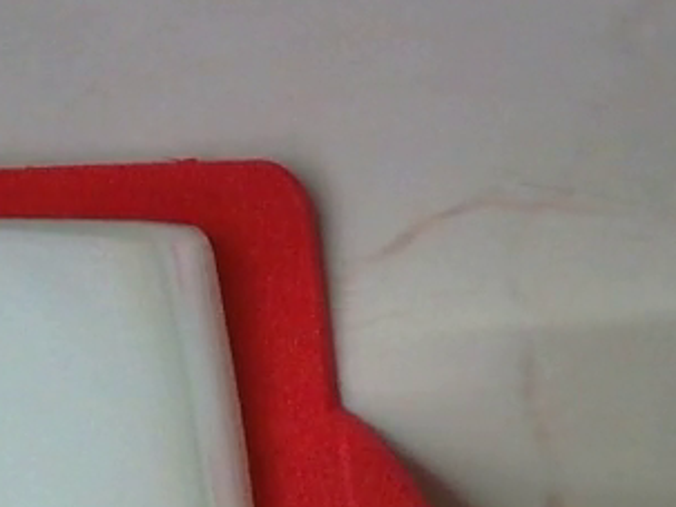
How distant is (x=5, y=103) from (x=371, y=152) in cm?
5.2

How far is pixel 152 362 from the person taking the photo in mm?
107

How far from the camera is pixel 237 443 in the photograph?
0.11 meters

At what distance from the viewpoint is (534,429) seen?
0.305ft

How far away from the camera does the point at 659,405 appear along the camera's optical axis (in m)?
0.09

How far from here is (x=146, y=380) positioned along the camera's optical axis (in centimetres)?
10.8

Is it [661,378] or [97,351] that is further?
[97,351]

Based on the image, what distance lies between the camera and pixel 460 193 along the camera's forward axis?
92 millimetres

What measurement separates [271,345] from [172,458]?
0.02 m

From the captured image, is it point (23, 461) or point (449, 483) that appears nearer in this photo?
point (449, 483)

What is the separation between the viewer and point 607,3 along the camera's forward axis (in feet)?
0.27

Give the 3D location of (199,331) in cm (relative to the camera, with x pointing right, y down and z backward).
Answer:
(-1.6, 0.9, -10.3)

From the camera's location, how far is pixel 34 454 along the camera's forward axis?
0.388 feet

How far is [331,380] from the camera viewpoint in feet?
0.34

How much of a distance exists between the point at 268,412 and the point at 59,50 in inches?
2.00

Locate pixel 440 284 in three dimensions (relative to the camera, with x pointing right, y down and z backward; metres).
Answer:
(0.011, 0.003, -0.095)

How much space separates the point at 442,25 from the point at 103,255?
4.8cm

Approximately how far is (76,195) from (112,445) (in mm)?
32

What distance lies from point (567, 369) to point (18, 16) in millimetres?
79

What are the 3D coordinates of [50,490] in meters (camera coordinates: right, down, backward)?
(-0.038, 0.032, -0.118)

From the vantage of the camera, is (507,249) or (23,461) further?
(23,461)
